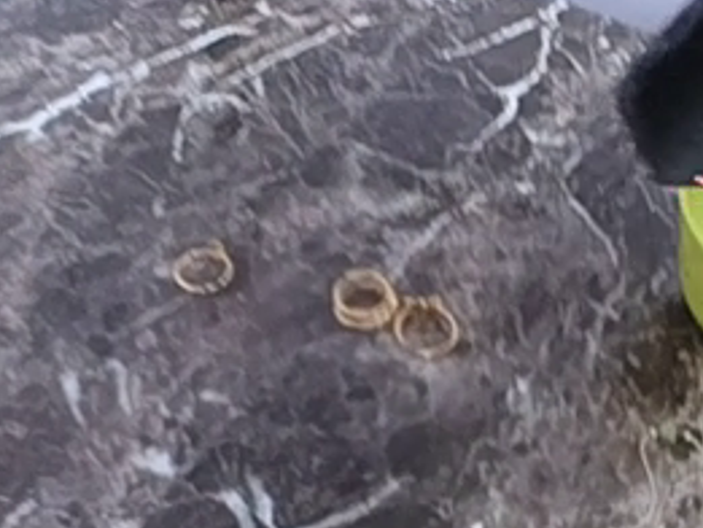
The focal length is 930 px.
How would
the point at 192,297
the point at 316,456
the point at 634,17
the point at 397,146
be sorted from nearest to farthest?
the point at 316,456
the point at 192,297
the point at 397,146
the point at 634,17

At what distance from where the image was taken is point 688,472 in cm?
27.7

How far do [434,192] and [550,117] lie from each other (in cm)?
9.0

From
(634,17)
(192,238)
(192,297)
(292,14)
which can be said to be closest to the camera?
(192,297)

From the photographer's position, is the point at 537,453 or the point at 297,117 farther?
the point at 297,117

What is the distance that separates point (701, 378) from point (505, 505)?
95mm

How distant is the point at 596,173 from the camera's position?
400mm

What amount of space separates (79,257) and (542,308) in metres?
0.18

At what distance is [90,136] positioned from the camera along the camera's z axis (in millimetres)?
411

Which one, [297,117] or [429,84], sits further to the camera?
[429,84]

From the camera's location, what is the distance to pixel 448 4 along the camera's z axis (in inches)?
20.62

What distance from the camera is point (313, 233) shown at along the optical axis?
0.36 metres

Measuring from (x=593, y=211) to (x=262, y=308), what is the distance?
0.15 meters

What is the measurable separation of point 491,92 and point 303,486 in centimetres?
24.5

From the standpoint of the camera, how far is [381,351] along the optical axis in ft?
1.03

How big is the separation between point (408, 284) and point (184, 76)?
0.596 ft

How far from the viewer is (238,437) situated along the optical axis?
286 millimetres

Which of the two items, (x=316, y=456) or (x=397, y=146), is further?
(x=397, y=146)

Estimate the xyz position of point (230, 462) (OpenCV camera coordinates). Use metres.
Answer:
(-0.038, 0.060, 0.279)

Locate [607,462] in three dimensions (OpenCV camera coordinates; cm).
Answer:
(8.1, 6.3, 28.1)

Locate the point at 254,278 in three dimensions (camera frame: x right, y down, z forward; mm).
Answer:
(-36, 5, 341)

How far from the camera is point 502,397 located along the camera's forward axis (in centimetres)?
30.1

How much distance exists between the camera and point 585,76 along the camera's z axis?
18.44 inches
